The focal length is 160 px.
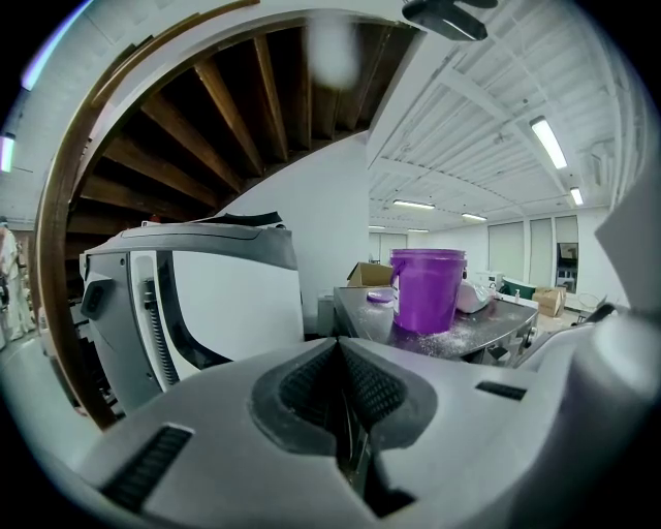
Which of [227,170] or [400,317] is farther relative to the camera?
[227,170]

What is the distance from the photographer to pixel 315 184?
1.508m

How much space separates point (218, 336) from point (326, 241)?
1456 mm

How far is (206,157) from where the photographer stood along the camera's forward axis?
2.454 feet

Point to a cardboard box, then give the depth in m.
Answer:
[369,273], 1.183 m

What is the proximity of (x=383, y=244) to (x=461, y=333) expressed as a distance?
5197 mm

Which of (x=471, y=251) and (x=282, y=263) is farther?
(x=471, y=251)

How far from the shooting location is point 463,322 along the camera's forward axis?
11.29 inches

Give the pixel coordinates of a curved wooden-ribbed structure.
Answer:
(207, 114)

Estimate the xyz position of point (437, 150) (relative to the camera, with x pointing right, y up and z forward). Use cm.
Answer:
(153.1, 167.2, 176.3)

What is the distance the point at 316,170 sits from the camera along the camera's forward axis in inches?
58.37

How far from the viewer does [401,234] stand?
17.360ft

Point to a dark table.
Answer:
(485, 333)

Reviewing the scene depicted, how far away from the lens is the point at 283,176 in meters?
1.413

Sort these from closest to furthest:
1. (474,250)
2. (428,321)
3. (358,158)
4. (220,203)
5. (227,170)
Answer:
(428,321)
(227,170)
(220,203)
(358,158)
(474,250)

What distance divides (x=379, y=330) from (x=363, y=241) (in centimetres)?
153.8

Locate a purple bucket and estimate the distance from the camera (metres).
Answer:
[427, 290], 0.263 metres

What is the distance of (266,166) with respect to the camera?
4.380 feet

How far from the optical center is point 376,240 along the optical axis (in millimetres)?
5246

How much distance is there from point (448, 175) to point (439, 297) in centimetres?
339.2

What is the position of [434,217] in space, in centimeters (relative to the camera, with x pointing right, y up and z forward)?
(319.4, 144.8, 438.0)
